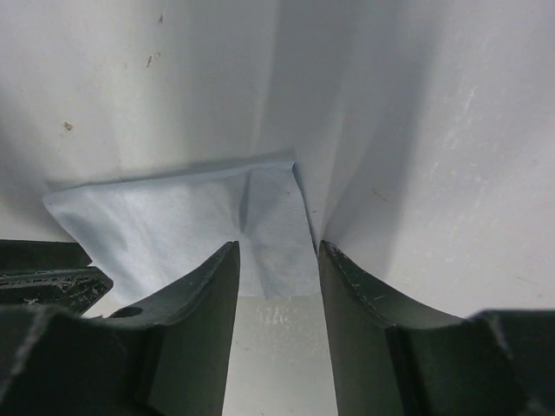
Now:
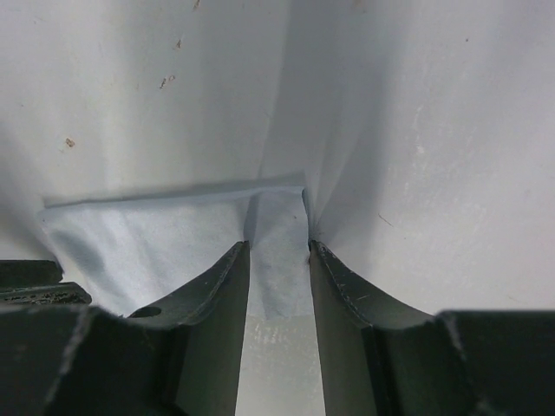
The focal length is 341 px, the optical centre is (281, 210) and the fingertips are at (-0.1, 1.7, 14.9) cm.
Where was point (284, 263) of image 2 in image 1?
[280, 242]
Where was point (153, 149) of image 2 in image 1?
[146, 129]
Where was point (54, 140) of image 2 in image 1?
[53, 124]
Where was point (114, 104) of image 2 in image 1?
[105, 85]
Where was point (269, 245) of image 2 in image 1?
[264, 223]
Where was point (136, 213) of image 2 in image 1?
[133, 194]
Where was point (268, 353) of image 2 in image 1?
[270, 334]
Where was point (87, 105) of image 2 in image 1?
[80, 87]
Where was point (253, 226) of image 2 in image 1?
[246, 205]
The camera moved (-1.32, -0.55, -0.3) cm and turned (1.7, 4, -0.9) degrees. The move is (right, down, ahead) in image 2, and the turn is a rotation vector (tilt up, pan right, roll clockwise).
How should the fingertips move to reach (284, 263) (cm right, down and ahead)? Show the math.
In image 1: (280, 242)
Lens distortion: small
Corrected for the turn = (280, 242) rotated by (-1.7, -4, 0.9) degrees = (256, 252)
Shift in x = 256 - 284 = -28 px
Pixels from centre = 256 - 281 = -25 px
Depth = (focal length * move right - pixels from centre * move ahead) / shift = (341 * (-1.32) - (-25) * (-0.3)) / (-28) = (-450.12 - 7.5) / (-28) = -457.62 / (-28) = 16.3 cm
Right of the camera = (x - centre x) * depth / focal length = (284 - 281) * 16.3 / 341 = 0.1 cm
Down from the camera = (y - centre y) * depth / focal length = (263 - 210) * 16.3 / 341 = 2.5 cm
From the fingertips = (right, down, depth) - fingertips = (0.1, 2.5, 16.3) - (-0.1, 1.7, 14.9) = (0.2, 0.8, 1.4) cm
Between the fingers? maybe
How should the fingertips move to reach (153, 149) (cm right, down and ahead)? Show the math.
In image 1: (146, 129)
Lens distortion: small
Corrected for the turn = (146, 129) rotated by (-1.7, -4, 0.9) degrees = (120, 135)
Shift in x = 120 - 153 = -33 px
Pixels from centre = 120 - 281 = -161 px
Depth = (focal length * move right - pixels from centre * move ahead) / shift = (341 * (-1.32) - (-161) * (-0.3)) / (-33) = (-450.12 - 48.3) / (-33) = -498.42 / (-33) = 15.1 cm
Right of the camera = (x - centre x) * depth / focal length = (153 - 281) * 15.1 / 341 = -5.7 cm
Down from the camera = (y - centre y) * depth / focal length = (149 - 210) * 15.1 / 341 = -2.7 cm
From the fingertips = (right, down, depth) - fingertips = (-5.7, -2.7, 15.1) - (-0.1, 1.7, 14.9) = (-5.6, -4.4, 0.2) cm
Between the fingers? no
